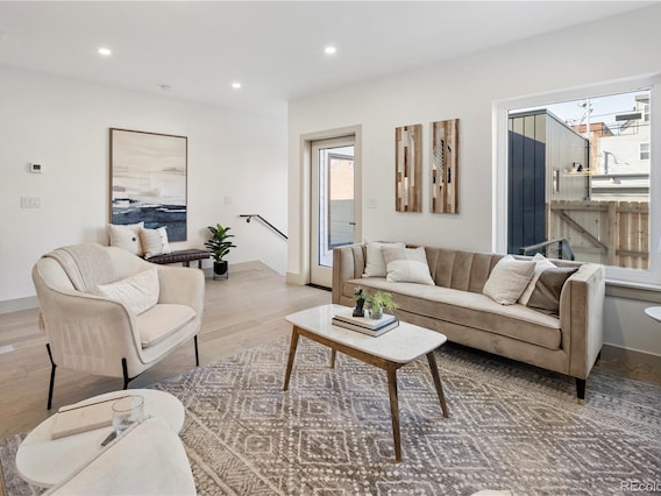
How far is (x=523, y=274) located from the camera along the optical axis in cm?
301

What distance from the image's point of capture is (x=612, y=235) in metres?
3.23

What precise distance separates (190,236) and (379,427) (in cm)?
458

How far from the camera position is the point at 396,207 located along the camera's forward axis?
442 centimetres

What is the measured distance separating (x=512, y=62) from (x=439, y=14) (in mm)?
977

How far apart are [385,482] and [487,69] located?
359 centimetres

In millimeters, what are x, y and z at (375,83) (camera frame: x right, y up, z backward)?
(521, 1929, -4542)

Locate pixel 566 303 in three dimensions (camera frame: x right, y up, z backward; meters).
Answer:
(1.50, -0.35, -2.49)

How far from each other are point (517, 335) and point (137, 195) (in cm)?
482

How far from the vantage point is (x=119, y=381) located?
2650 mm

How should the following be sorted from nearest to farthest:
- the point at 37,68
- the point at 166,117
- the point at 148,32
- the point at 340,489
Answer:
the point at 340,489 < the point at 148,32 < the point at 37,68 < the point at 166,117

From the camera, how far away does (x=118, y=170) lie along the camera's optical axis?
16.4 feet

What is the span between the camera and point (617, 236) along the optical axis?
3199 mm

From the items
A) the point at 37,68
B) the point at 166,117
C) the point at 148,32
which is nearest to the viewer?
the point at 148,32

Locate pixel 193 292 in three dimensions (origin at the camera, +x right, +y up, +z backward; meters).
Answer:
(-1.02, -0.33, -2.86)

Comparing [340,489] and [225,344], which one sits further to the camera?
[225,344]

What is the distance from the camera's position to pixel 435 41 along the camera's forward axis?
350cm

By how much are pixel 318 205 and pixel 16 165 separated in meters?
3.56

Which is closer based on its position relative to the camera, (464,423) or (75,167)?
(464,423)

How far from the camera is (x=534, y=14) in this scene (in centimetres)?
300

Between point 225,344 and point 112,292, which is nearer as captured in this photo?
point 112,292

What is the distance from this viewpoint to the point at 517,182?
375cm

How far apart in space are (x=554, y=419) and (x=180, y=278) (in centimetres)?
262
